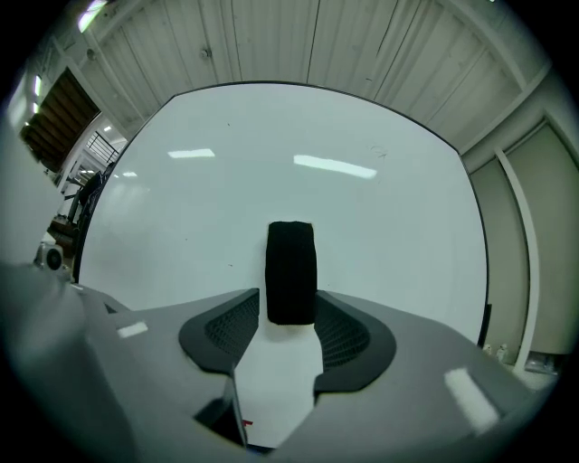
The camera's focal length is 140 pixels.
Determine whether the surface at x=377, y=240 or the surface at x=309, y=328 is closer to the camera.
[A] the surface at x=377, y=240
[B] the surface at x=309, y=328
B
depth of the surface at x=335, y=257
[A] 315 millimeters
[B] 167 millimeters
B
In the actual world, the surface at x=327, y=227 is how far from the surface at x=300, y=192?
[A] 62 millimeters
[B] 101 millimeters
A
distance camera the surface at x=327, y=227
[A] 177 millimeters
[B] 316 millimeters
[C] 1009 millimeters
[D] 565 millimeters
A
